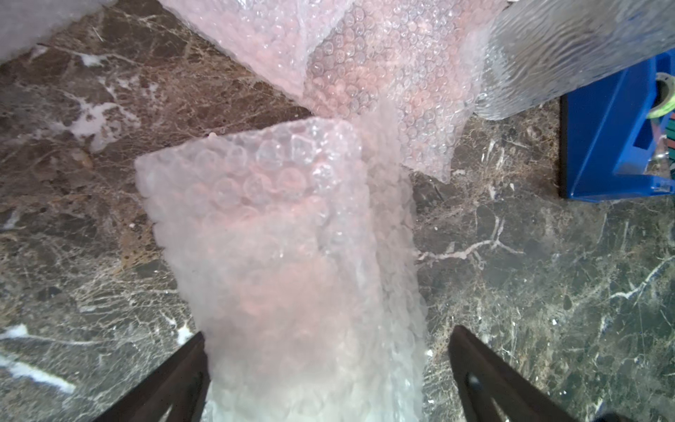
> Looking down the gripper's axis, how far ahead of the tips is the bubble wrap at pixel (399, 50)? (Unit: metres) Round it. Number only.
0.17
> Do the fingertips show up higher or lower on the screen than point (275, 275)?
lower
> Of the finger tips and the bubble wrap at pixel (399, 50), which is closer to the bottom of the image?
the finger tips
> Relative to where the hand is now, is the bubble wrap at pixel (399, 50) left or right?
right
